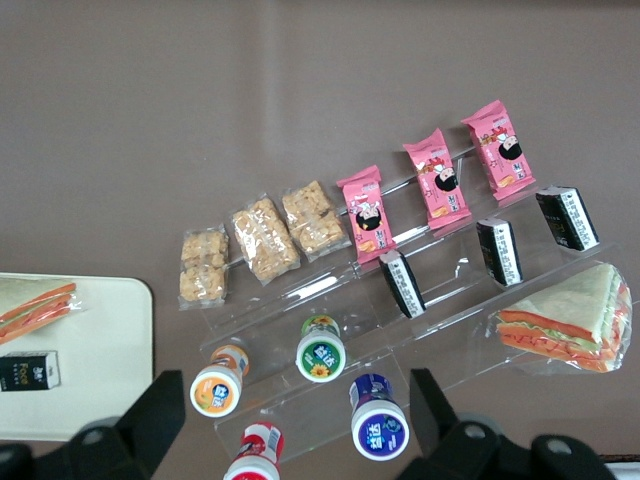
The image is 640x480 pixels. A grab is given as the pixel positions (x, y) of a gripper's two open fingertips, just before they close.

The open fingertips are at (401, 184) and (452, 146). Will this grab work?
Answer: Yes

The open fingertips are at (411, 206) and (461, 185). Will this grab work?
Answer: Yes

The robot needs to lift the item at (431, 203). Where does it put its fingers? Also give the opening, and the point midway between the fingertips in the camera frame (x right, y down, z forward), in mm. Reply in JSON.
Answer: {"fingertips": [[406, 197], [461, 176]], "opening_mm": 82, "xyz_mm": [153, -75, 538]}

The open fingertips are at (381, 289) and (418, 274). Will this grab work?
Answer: Yes

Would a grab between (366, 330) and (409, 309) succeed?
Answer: No

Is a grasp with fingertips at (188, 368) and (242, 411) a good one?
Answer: Yes

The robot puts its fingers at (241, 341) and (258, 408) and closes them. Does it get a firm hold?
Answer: No

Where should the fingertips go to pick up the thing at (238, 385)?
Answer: [[193, 366], [250, 396]]

